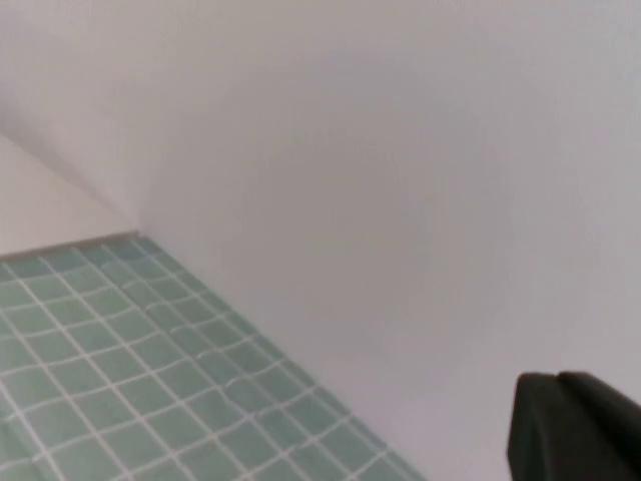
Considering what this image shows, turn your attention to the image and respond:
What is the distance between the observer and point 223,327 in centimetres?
63.1

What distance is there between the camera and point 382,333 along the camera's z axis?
0.52m

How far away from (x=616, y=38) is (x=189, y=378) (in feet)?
1.38

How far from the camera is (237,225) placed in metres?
0.62

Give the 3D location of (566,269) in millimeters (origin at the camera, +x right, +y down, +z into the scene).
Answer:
(158, 10, 391)

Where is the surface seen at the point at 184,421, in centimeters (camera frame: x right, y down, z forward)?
(-11.0, 13.8, 50.3)

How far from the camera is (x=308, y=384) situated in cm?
58.3

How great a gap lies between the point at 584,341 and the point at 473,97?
17.6 centimetres

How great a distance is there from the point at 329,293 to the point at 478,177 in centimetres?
19.1

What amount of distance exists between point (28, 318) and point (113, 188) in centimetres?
24.5

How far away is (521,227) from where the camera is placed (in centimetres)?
40.5

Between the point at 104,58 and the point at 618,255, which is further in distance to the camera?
the point at 104,58

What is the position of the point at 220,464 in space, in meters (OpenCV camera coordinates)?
(-0.076, 0.163, 0.472)

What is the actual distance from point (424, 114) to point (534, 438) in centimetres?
35.5

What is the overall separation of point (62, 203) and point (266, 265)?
334 mm

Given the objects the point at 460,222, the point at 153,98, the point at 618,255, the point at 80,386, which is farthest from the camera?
the point at 153,98

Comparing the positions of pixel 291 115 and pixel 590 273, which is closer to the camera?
pixel 590 273

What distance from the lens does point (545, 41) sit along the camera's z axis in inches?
14.19

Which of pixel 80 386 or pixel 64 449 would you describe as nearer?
pixel 64 449

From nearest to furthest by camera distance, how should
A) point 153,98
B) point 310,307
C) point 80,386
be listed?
point 80,386 → point 310,307 → point 153,98

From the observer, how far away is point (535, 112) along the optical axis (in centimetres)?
37.6

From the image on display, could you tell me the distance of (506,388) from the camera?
453 mm

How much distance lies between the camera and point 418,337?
1.627ft
